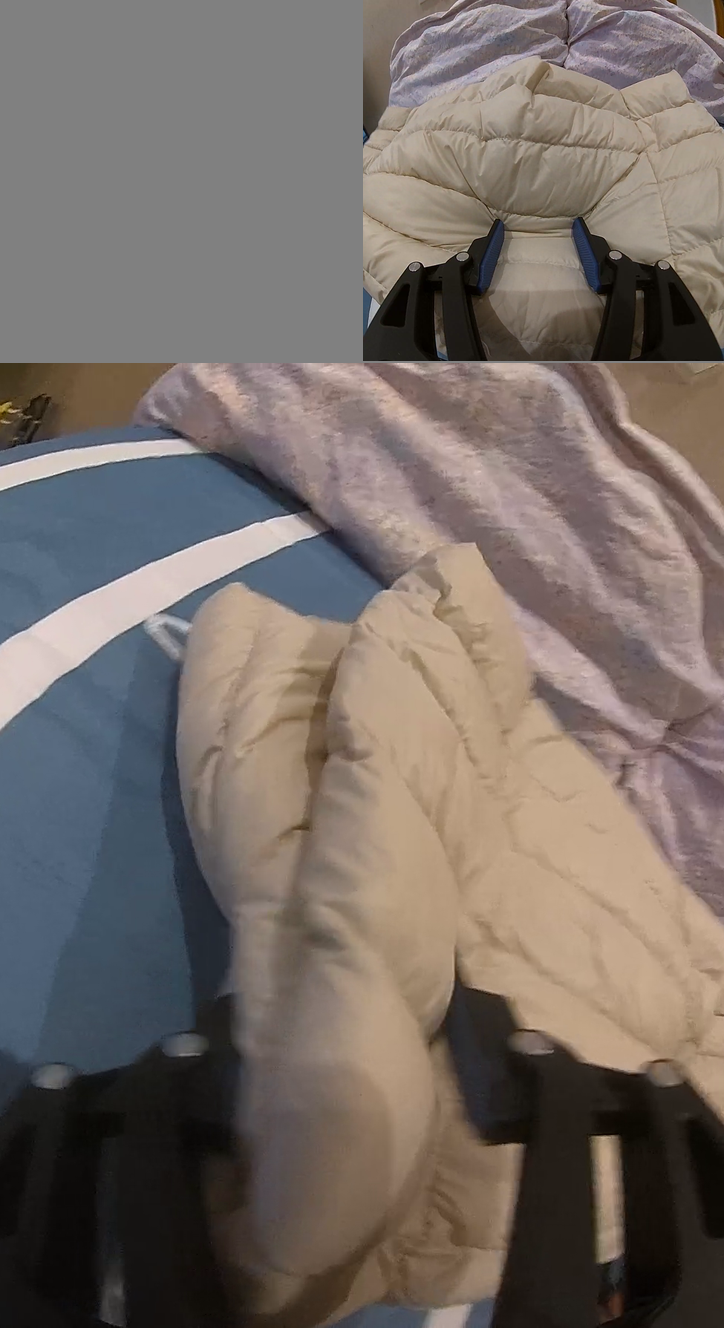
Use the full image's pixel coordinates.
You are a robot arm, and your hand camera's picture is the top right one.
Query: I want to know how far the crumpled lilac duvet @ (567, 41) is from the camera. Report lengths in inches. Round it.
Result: 12 inches
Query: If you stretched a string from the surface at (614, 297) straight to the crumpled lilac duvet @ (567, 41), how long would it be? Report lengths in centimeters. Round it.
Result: 47 centimeters
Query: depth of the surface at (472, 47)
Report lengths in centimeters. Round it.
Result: 29 centimeters
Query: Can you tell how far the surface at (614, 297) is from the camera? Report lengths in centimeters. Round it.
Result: 5 centimeters
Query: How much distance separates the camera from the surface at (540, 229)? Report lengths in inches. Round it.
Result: 5 inches
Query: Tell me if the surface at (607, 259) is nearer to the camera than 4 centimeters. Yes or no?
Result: No
